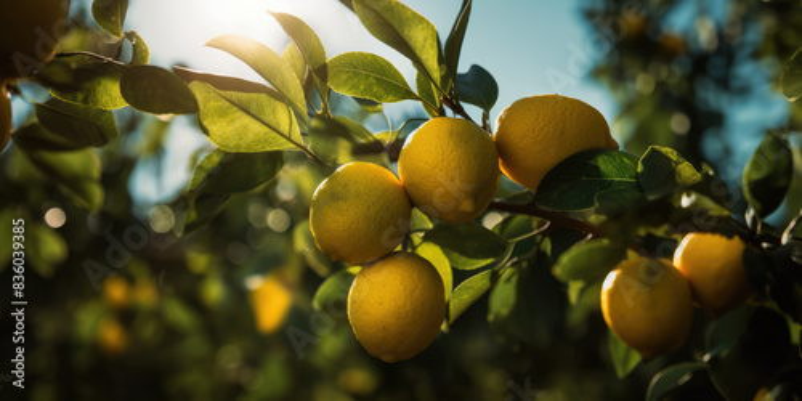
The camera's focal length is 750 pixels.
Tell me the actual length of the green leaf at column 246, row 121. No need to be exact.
About 8 centimetres
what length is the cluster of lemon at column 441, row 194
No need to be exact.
About 19 centimetres
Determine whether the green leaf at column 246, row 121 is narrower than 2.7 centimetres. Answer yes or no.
No
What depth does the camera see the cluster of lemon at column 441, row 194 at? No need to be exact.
About 45 centimetres
